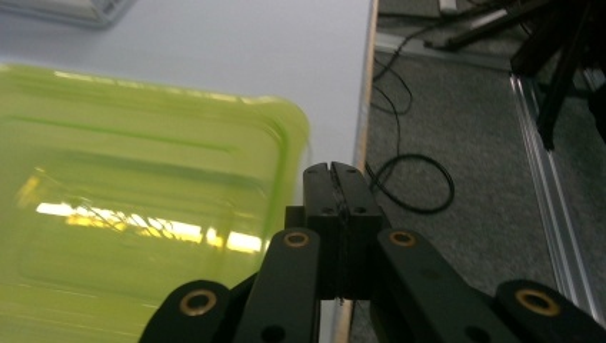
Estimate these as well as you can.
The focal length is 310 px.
If I'm looking through this camera, how far away is the point at 445,115? Use a full sentence.
Answer: The z-distance from the camera to the point at 445,115 is 1045 mm.
Would the point at 107,257 be farther from the viewpoint than the point at 247,142?
Answer: No
What's the camera's distance to the point at 165,35? Use a full sentence.
Answer: Seen from the camera, the point at 165,35 lies at a depth of 226 mm.
Which is further off, the point at 585,163 or the point at 252,237? Use a full sentence.
Answer: Out of the point at 585,163 and the point at 252,237, the one further from the camera is the point at 585,163.
So how far away from us is the point at 475,203 in this picture? Use a full sentence.
Answer: The z-distance from the camera to the point at 475,203 is 890 mm.
